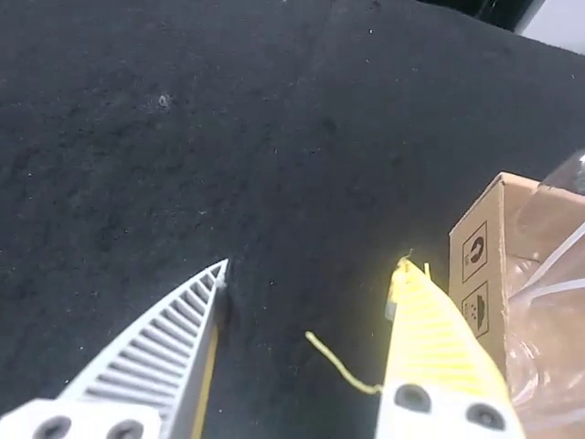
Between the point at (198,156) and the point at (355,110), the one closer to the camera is the point at (198,156).
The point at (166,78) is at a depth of eleven inches.
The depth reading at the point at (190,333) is four inches.
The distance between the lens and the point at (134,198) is nine inches.
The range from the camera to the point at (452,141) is eleven inches.
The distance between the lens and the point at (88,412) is three inches.
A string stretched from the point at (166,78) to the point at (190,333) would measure nine inches.
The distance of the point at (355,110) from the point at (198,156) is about four inches.
